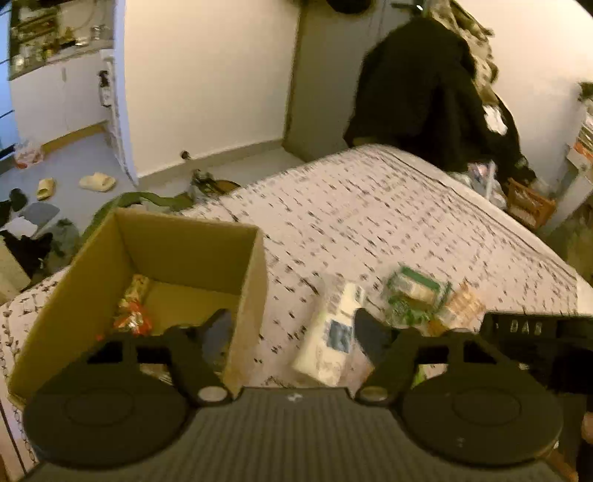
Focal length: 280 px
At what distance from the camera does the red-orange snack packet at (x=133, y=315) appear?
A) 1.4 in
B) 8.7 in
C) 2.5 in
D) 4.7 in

B

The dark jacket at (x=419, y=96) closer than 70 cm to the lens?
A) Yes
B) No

A

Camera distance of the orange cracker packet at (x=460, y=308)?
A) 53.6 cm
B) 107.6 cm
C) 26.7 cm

C

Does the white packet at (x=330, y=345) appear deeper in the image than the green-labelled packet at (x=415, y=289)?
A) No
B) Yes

A

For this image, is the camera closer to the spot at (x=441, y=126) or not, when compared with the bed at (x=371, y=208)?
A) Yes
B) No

B

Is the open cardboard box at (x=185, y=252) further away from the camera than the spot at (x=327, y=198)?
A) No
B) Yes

A

